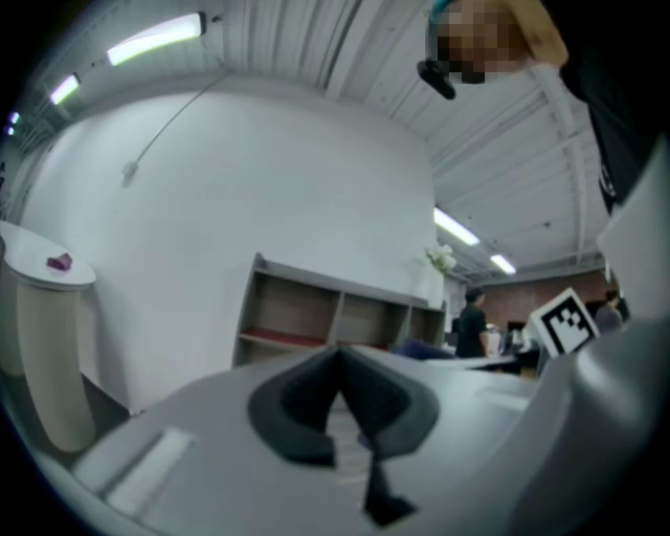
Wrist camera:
Is the spot at (404, 319) less than 140 centimetres out from the lens? True or false?
=> True
Which has more distance from the camera: the spot at (223, 190) or the spot at (338, 176)?
=> The spot at (338, 176)
How far is the spot at (348, 176) from me, looking through this camera? Measure in centimetres.
=> Approximately 80.9 centimetres
camera to the spot at (381, 285) distance pls
Measure in centimetres.
=> Approximately 76.1 centimetres
